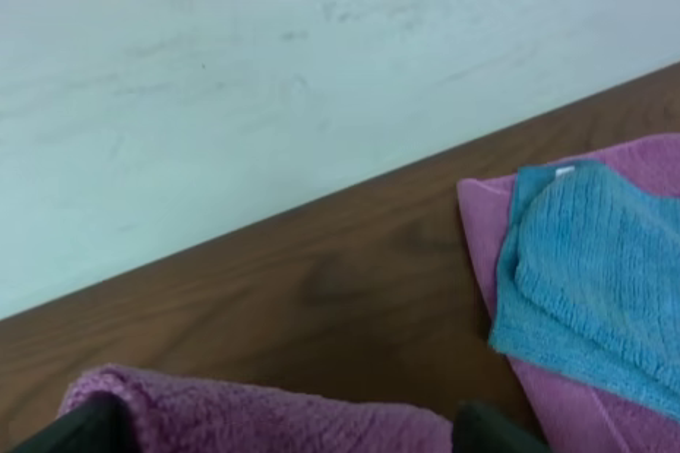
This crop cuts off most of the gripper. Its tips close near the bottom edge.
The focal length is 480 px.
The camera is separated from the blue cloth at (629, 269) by 30.1 cm.
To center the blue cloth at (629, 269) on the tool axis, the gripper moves 21.9 cm right and 5.9 cm down.
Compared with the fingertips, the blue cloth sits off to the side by 21.9 cm right.
